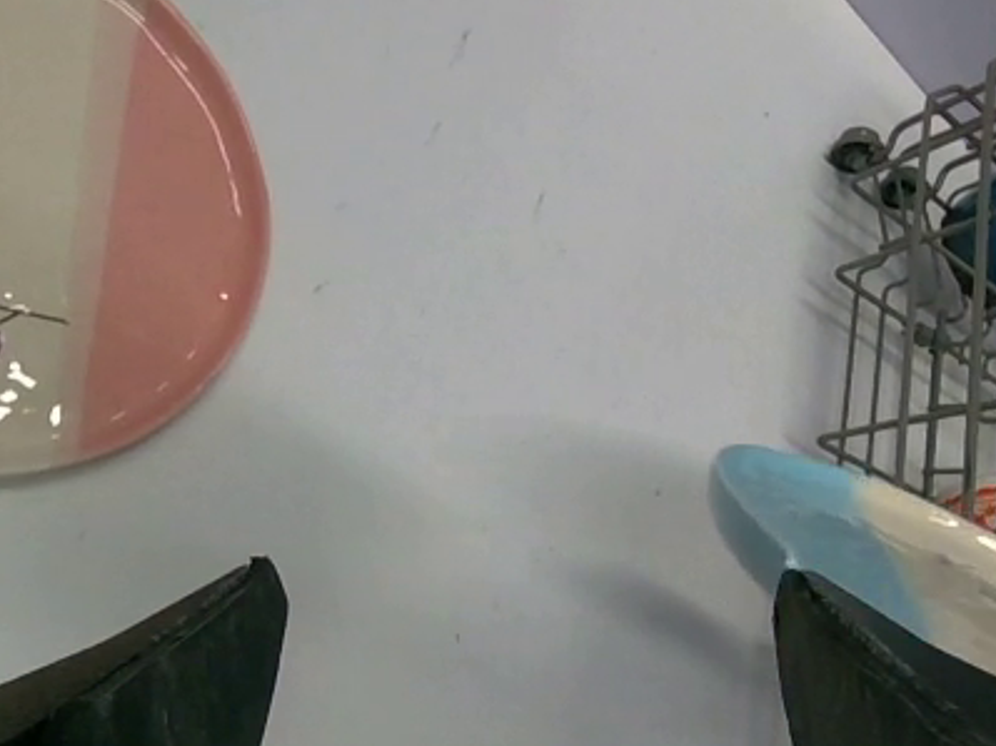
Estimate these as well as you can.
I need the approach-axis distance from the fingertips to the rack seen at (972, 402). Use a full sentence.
To be level with the rack seen at (972, 402), the gripper must still advance 260 mm.

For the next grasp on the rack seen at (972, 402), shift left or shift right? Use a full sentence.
Relative to the end effector, the rack seen at (972, 402) falls on the right.

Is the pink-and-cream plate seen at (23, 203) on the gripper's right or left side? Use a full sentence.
To reach the pink-and-cream plate seen at (23, 203), the hand has to go left.

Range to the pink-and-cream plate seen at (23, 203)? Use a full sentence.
The picture puts the pink-and-cream plate seen at (23, 203) at a depth of 344 mm.

